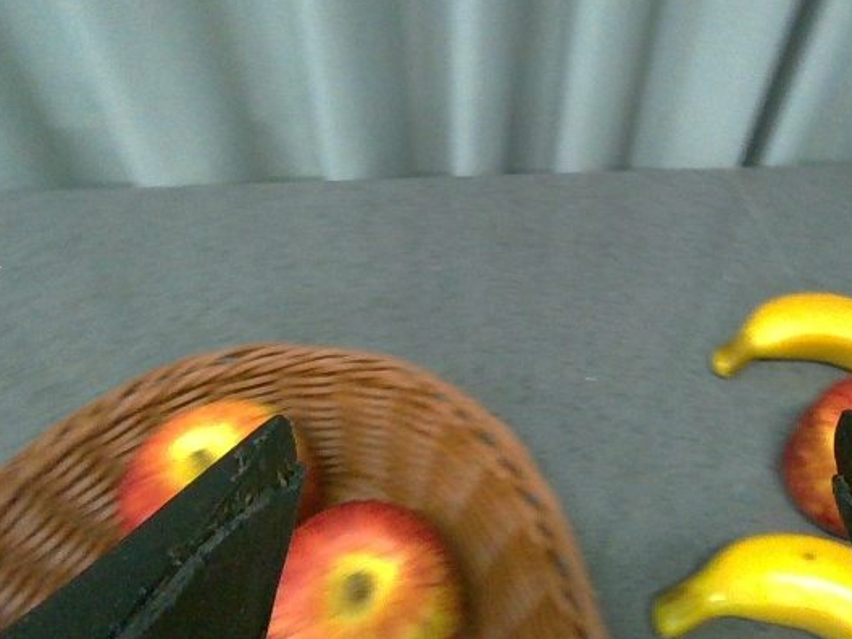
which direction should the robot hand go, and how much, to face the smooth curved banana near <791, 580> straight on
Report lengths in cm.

11.5 cm to the right; 17.1 cm down

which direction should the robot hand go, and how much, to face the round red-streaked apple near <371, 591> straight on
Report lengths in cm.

5.0 cm to the left; 12.8 cm down

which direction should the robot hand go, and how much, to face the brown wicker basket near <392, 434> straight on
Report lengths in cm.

5.5 cm to the left; 13.4 cm down

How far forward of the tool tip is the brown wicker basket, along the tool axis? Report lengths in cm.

roughly 14.2 cm

